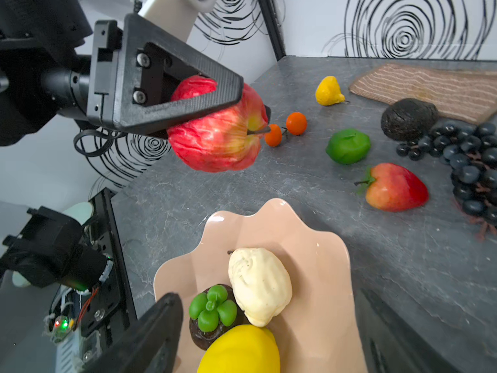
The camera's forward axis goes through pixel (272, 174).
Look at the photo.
[request] What is the 3D position of the red apple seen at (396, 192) relative to the camera, given as x, y, z in mm with axes x right, y down, z forward?
[reply] (153, 18, 258)
[request] From the gripper camera's point of view, where exactly is the smooth yellow lemon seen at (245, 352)? Please answer with x, y, z in mm using the axes x right, y down, z forward.
[reply] (-20, 146, 193)
